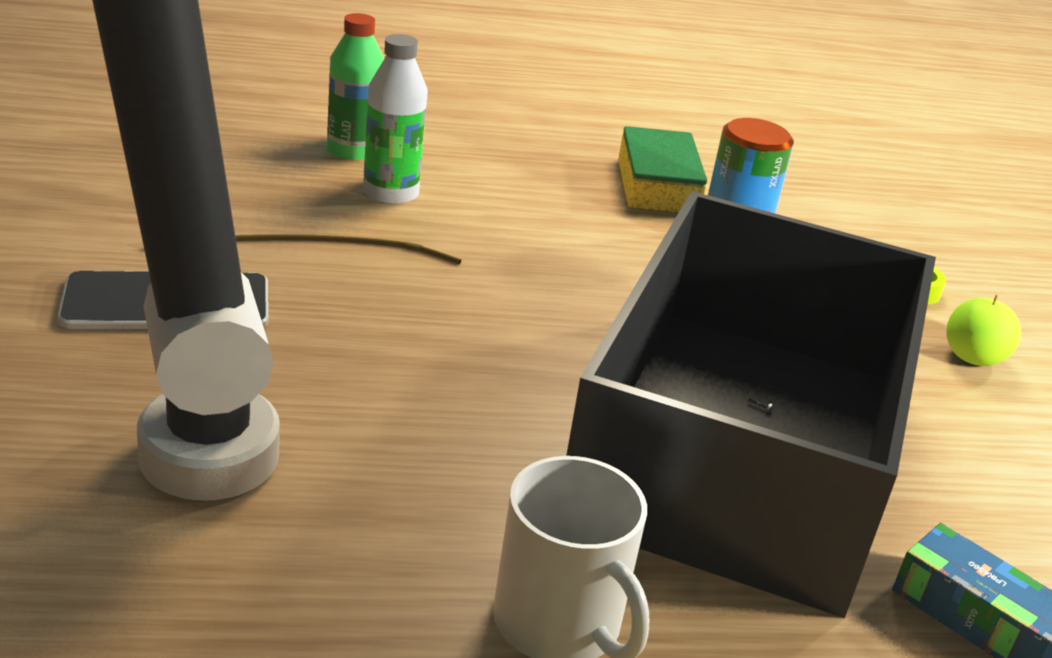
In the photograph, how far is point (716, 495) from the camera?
0.799 metres

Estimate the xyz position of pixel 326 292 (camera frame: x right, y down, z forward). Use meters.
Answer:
(-0.168, -0.031, 1.060)

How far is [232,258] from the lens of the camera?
76.6cm

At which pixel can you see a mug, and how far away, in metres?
(567, 578), 0.711 metres

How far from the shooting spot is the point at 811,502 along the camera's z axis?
77.6cm

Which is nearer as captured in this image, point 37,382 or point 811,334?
point 37,382

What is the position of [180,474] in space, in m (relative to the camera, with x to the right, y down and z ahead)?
(-0.224, 0.094, 0.813)

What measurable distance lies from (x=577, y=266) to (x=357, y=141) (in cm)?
27.7

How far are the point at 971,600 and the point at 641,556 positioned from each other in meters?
0.210

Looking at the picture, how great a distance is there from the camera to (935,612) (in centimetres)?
81.8

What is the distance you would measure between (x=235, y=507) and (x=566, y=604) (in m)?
0.243

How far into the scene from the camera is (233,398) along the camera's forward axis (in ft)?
2.610

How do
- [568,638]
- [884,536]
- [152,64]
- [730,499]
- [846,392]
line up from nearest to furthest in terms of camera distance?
[152,64] < [568,638] < [730,499] < [884,536] < [846,392]

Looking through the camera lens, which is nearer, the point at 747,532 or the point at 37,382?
the point at 747,532

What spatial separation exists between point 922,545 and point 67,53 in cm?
106.6

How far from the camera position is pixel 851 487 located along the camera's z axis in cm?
76.1

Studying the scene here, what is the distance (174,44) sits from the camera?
2.201 feet

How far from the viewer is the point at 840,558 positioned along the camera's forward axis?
0.789 m
